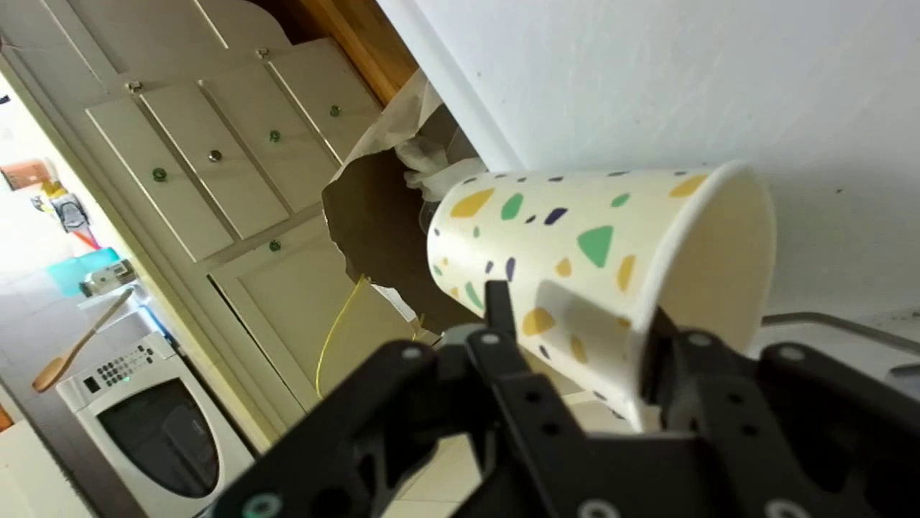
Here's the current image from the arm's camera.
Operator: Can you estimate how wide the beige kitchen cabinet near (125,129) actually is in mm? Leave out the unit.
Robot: 109
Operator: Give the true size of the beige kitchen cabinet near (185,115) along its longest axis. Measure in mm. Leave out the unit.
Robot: 470
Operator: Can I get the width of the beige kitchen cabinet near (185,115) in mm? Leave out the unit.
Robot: 148
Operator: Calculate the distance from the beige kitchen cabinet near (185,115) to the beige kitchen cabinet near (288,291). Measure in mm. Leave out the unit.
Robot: 560
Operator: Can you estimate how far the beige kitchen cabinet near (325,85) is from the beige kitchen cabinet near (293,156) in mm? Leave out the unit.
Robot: 303
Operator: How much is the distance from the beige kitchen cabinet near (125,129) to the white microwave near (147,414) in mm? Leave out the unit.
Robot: 723
